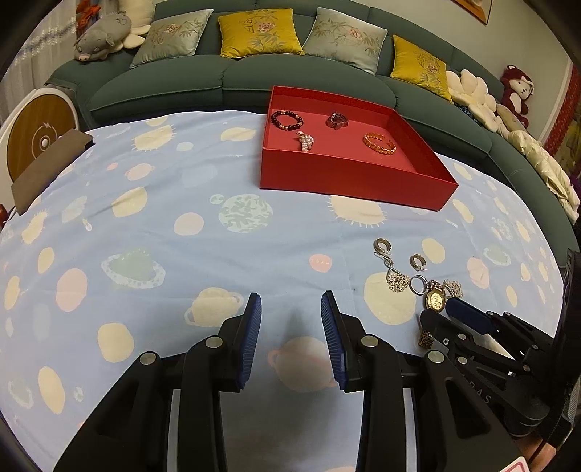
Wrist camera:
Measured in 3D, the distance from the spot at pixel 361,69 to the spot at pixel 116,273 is 130.9 centimeters.
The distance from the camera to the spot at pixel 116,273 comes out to 15.3 centimeters.
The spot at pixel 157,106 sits 67.9 centimeters from the camera.
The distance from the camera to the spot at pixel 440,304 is 17.3 centimeters.
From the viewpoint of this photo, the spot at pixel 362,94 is 71.6 centimeters away.
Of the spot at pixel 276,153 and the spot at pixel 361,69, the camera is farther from the spot at pixel 361,69.
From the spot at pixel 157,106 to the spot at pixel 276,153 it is 87.5 centimeters.
